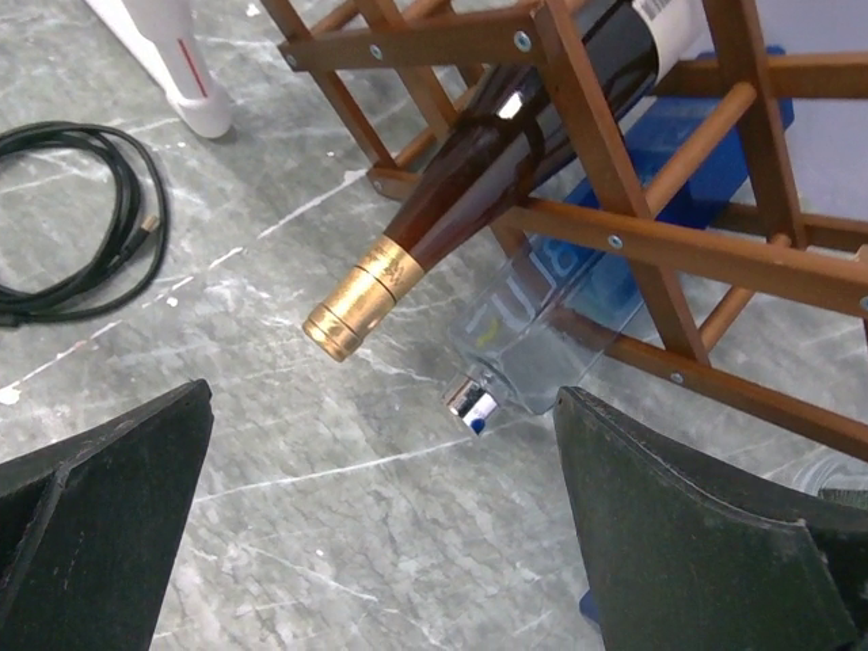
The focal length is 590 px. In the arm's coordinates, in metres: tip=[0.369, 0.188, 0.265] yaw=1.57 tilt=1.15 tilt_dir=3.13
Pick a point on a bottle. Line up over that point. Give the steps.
Bottle: at (505, 149)
Going straight down, the gripper lands at: (387, 457)
Gap right in the image ≈ 0.059 m
Gap up in the image ≈ 0.141 m
Image right, in the arm's axes = (cos(yaw), sin(yaw)) = (cos(1.57), sin(1.57)) = (0.001, 1.000)
Image up, in the arm's axes = (-sin(yaw), cos(yaw)) = (-1.000, 0.001)
Move = gap right × image right + gap up × image up = 0.059 × (0.001, 1.000) + 0.141 × (-1.000, 0.001) = (-0.141, 0.059) m
Target = tip + move = (0.369, 0.188) + (-0.141, 0.059) = (0.228, 0.247) m
Distance to move = √((-0.141)² + 0.059²) = 0.153 m
Lined up before moving (within 0.02 m)? 0.153 ≥ 0.02, so no
